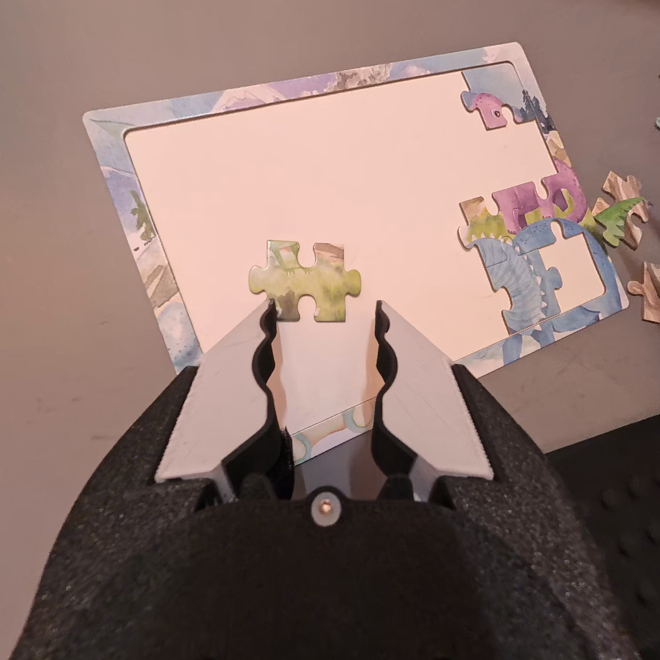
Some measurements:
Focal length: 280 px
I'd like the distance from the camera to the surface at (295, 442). ~15 cm
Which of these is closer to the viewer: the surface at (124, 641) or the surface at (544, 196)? the surface at (124, 641)
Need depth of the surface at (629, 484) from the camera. ~17 cm
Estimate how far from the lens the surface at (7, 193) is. ~14 cm
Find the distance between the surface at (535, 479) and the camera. ~6 cm
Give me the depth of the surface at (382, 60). ~19 cm
